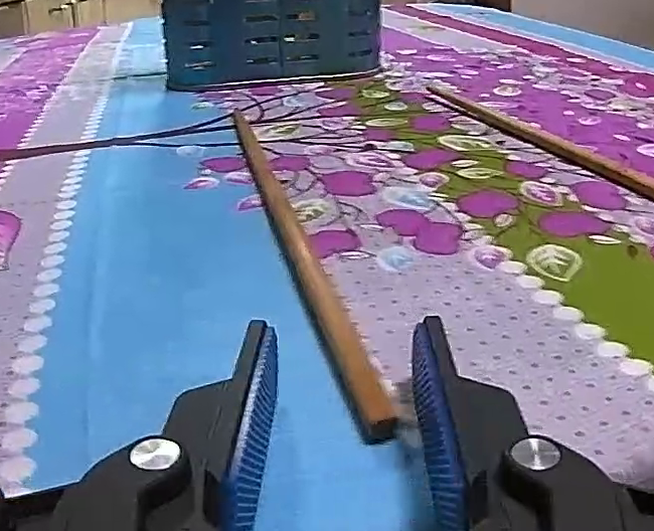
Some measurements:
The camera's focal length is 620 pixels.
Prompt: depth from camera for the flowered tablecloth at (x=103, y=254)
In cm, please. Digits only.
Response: 18.5

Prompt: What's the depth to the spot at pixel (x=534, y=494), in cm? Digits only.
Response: 7.4

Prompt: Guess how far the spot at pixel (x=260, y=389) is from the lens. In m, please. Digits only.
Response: 0.108

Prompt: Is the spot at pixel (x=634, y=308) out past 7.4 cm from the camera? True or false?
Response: True

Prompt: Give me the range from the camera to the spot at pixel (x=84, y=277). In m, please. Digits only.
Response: 0.174

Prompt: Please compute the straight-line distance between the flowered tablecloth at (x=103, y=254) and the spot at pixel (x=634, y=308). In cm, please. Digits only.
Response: 15.5

